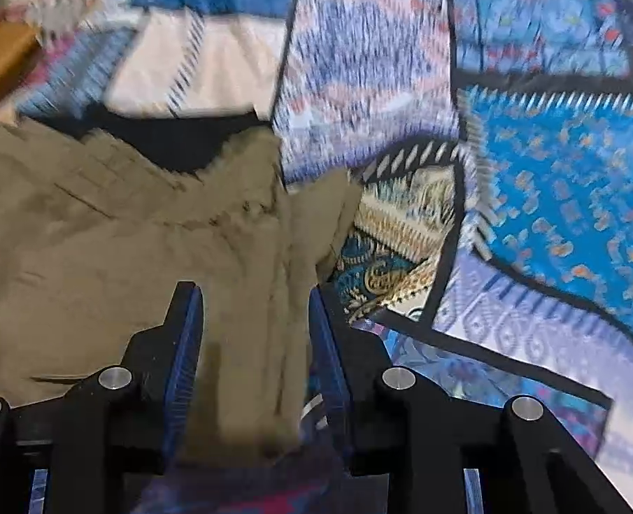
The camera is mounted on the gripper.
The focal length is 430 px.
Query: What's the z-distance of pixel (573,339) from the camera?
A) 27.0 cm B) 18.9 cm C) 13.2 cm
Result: B) 18.9 cm
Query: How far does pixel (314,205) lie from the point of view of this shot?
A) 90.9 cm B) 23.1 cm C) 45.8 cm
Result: B) 23.1 cm
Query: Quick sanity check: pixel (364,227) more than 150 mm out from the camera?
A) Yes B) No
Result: A) Yes
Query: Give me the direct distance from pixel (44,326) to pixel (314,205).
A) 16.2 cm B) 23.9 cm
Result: A) 16.2 cm
